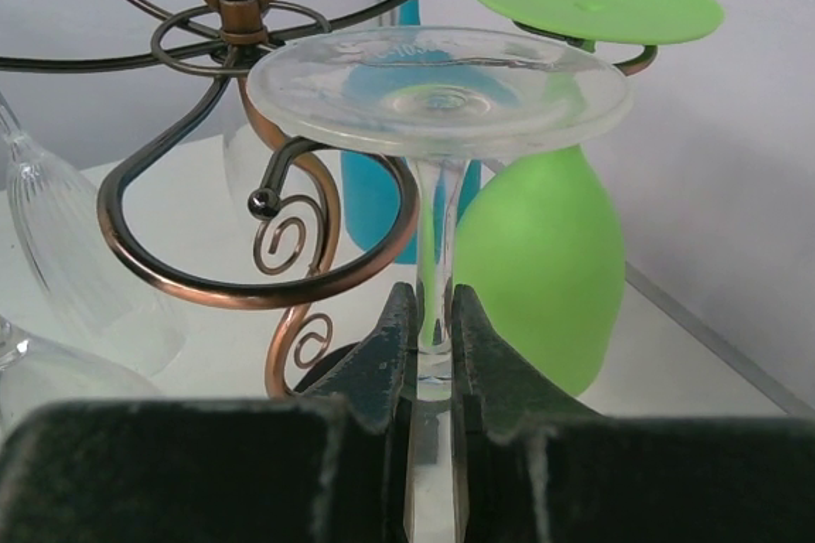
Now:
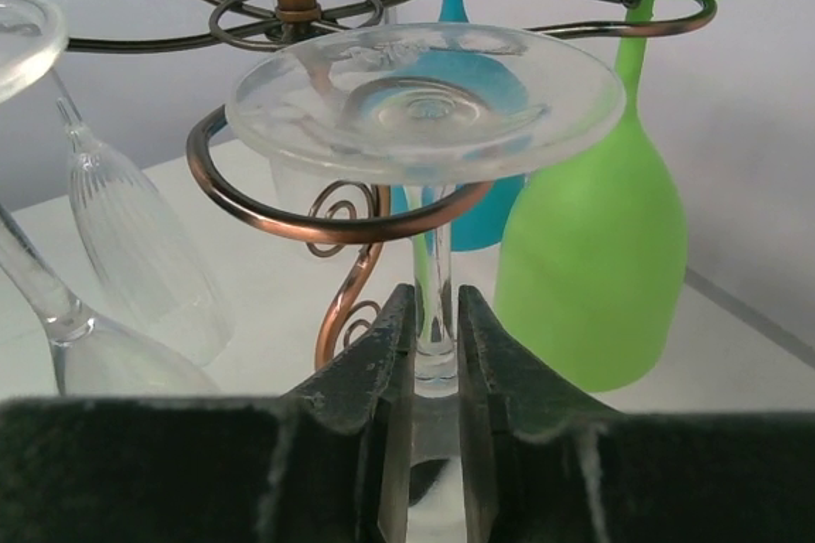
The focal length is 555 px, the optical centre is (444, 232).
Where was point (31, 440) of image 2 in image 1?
on the gripper
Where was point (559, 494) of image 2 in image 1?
on the gripper
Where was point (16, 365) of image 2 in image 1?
out of view
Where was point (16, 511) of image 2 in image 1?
on the gripper
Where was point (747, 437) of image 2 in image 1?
on the gripper
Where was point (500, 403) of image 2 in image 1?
on the gripper
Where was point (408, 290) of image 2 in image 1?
on the gripper
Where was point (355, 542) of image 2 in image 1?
on the gripper
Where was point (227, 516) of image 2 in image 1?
on the gripper
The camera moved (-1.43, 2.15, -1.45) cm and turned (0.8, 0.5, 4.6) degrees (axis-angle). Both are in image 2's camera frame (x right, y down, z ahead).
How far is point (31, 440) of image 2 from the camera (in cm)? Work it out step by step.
Same point in image 1: it moves with the camera, so can't triangulate
Depth by eye ≈ 3.3 cm
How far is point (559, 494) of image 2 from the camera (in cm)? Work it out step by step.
Same point in image 1: it moves with the camera, so can't triangulate
Depth by eye ≈ 4.5 cm
